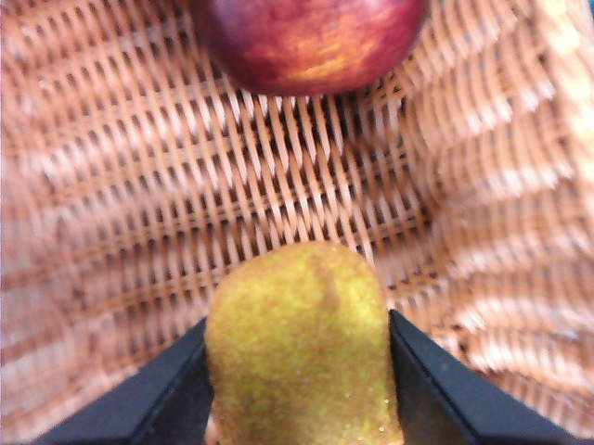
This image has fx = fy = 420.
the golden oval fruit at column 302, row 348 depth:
9.5 centimeters.
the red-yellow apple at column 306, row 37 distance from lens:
10.5 centimeters.
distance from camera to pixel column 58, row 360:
14.1 centimeters.
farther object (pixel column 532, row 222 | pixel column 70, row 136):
Pixel column 70, row 136.
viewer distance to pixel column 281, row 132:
15.5 centimeters.
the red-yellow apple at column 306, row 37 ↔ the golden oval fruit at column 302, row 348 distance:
7.5 centimeters.
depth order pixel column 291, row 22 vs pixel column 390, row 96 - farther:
Pixel column 390, row 96.
